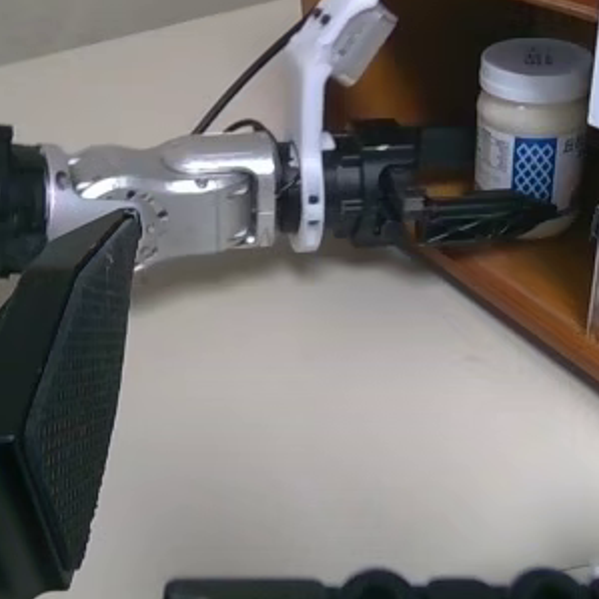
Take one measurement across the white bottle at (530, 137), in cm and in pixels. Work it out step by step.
Actual size ≈ 4.9 cm
Edge pixels: (477, 133), (583, 142)
Size in pixels = sqrt((583 - 477)^2 + (142 - 133)^2) = 106 px
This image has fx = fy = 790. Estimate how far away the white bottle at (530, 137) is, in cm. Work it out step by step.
Distance = focal length * actual size / size in pixels = 790 * 4.9 / 106 = 36.5 cm
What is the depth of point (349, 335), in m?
0.387
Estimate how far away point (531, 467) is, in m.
0.309
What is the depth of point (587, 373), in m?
0.350
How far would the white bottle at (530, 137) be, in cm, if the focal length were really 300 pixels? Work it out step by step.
Distance = focal length * actual size / size in pixels = 300 * 4.9 / 106 = 13.9 cm
